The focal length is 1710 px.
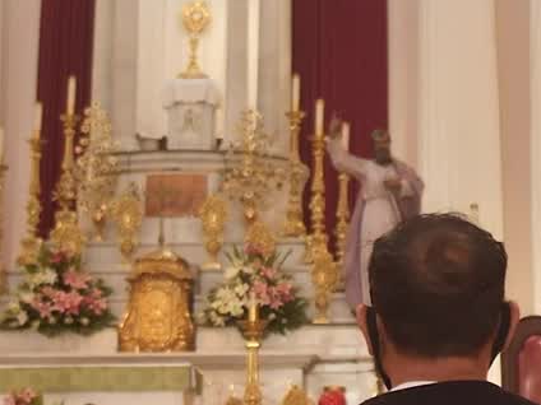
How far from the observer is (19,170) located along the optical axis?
17768 millimetres

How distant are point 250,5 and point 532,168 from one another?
3.37 metres

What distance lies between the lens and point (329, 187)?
57.8ft

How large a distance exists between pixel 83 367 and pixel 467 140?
7428mm

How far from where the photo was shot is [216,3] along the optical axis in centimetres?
1704

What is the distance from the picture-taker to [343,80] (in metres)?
18.0

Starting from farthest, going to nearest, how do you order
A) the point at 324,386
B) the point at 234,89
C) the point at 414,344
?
the point at 234,89
the point at 324,386
the point at 414,344

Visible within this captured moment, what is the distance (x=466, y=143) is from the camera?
16945 mm

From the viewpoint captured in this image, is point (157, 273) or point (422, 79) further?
point (422, 79)

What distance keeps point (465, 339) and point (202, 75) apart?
13.3m

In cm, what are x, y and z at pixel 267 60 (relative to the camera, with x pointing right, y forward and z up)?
(-3, 1582, 132)

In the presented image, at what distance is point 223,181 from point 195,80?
144 cm

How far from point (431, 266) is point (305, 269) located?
37.5 feet

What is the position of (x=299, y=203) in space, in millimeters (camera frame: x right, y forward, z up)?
(246, 14748, -5)

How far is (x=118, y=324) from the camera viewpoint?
13477 millimetres

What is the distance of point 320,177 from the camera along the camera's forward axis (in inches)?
571

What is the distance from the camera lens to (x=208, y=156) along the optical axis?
49.0 ft

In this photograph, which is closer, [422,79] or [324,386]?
[324,386]

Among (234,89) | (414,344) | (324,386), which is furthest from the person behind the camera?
(234,89)

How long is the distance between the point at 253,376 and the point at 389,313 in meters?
7.17

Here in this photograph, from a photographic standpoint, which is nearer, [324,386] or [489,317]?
[489,317]

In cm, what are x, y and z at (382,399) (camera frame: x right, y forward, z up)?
(17, 268, -31)

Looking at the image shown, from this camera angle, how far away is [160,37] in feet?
55.2
